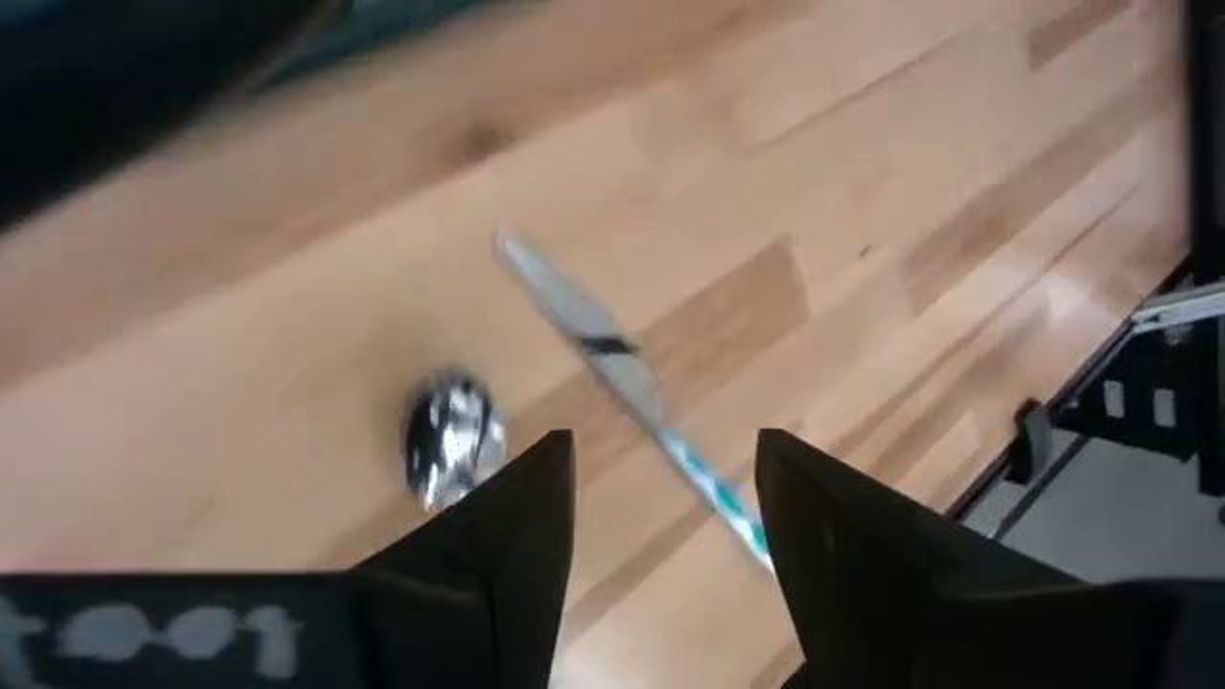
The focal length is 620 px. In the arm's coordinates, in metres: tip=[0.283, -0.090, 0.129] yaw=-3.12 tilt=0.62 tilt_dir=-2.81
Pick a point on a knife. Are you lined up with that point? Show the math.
Knife: at (623, 374)
Where the gripper would land if lowered straight down: (425, 348)
Error right in the image: about 0.086 m
Error up in the image: about -0.019 m
Image right, in the arm's axes = (cos(yaw), sin(yaw)) = (cos(-3.12), sin(-3.12)) = (-1.000, -0.022)
Image up, in the arm's axes = (-sin(yaw), cos(yaw)) = (0.022, -1.000)
Move = error right * image right + error up * image up = 0.086 * (-1.000, -0.022) + (-0.019) * (0.022, -1.000) = (-0.086, 0.017) m
Goal = tip + move = (0.283, -0.090) + (-0.086, 0.017) = (0.197, -0.073) m
Length of the move = sqrt((-0.086)^2 + 0.017^2) = 0.088 m
Lined up (within 0.02 m)? 0.088 >= 0.02, so no
